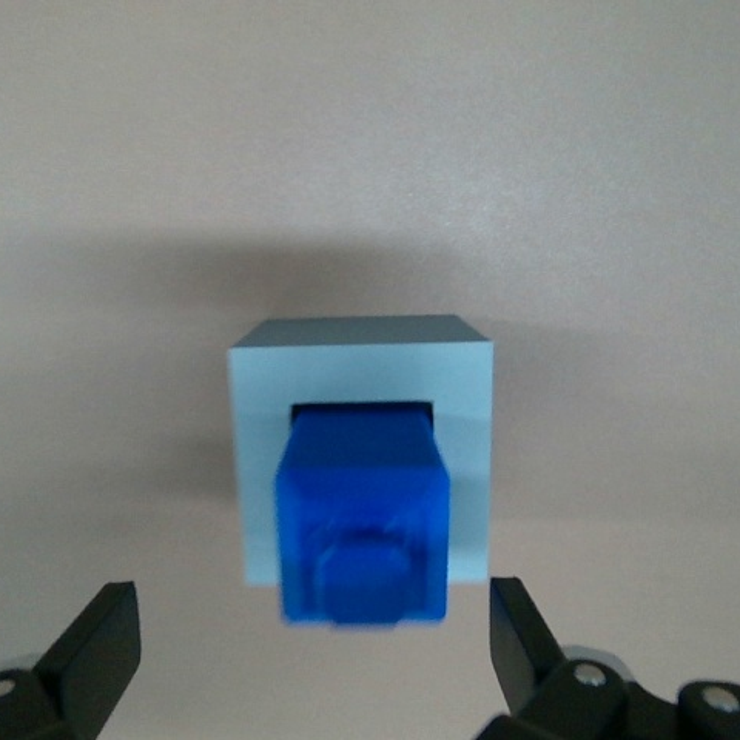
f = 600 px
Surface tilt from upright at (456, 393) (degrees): 88
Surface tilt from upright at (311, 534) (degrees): 84
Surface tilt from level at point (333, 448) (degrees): 89
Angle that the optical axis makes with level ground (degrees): 79
